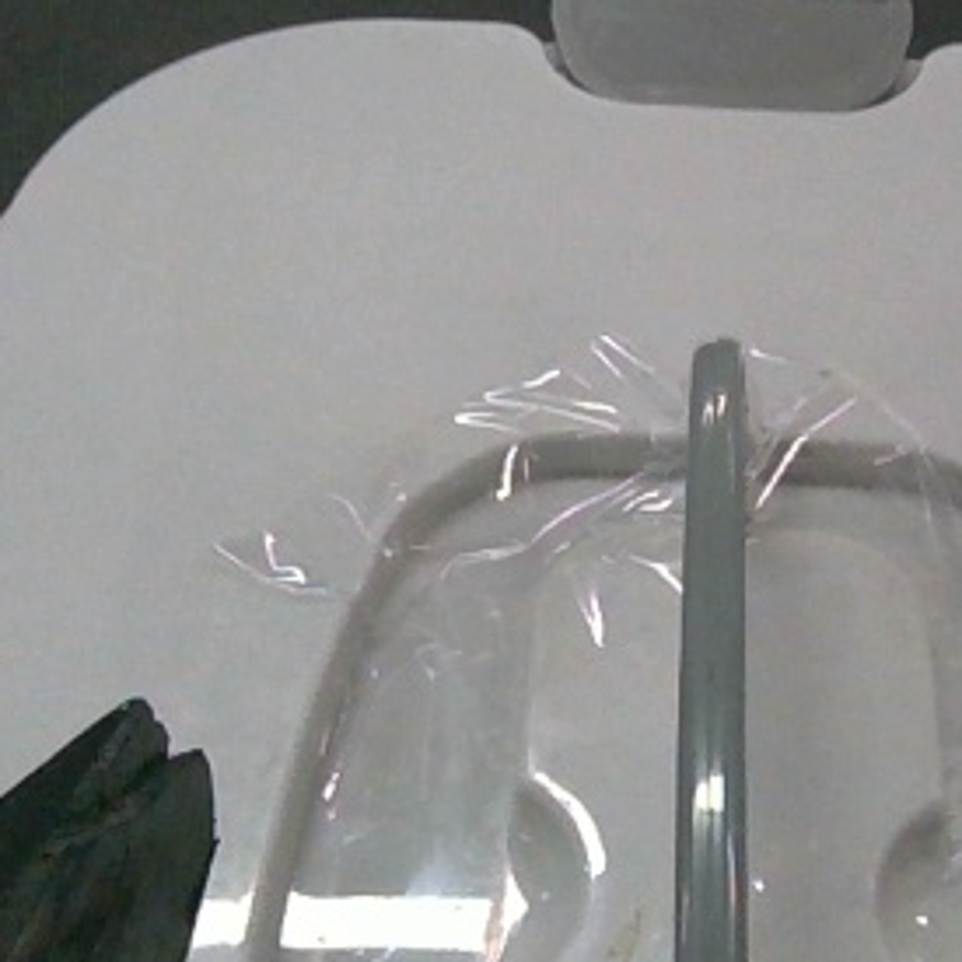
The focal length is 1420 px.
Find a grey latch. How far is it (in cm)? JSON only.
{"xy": [641, 47], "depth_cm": 23.6}
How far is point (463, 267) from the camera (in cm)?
20.5
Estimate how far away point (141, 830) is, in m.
0.09
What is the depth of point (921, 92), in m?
0.23
